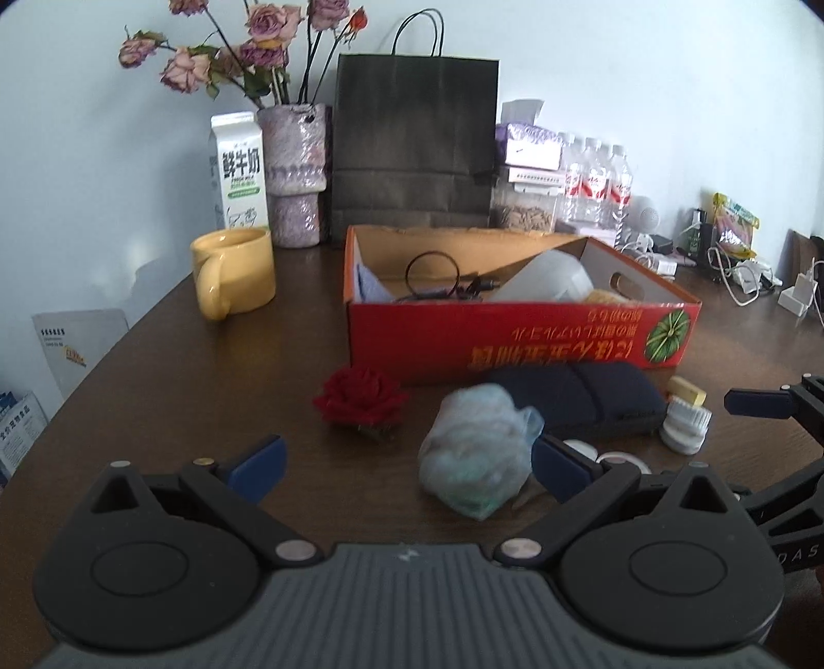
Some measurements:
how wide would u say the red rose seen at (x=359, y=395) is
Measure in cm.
About 5.2 cm
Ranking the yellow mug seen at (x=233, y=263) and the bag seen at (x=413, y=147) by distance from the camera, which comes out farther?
The bag
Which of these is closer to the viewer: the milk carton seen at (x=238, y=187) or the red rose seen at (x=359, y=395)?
The red rose
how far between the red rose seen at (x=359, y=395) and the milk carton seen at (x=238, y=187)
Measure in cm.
About 43.3 cm
